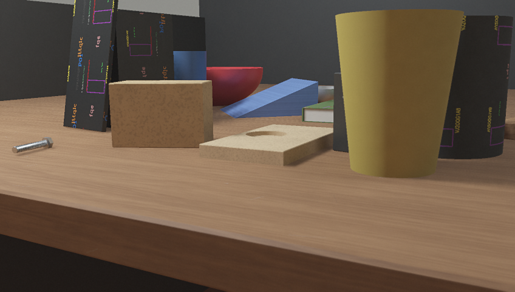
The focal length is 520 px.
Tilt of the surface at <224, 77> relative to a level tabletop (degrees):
80
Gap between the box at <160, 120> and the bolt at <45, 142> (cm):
5
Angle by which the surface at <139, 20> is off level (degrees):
90
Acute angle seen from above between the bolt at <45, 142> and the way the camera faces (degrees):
21
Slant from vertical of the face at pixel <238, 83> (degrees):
24
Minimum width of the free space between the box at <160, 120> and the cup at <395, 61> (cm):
13
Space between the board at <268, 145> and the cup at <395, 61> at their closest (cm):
4
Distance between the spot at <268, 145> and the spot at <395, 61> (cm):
12
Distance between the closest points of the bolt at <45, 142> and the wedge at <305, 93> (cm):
26
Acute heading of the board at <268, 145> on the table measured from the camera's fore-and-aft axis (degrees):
29
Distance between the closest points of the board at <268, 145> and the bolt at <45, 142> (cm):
15
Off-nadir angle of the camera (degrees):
80
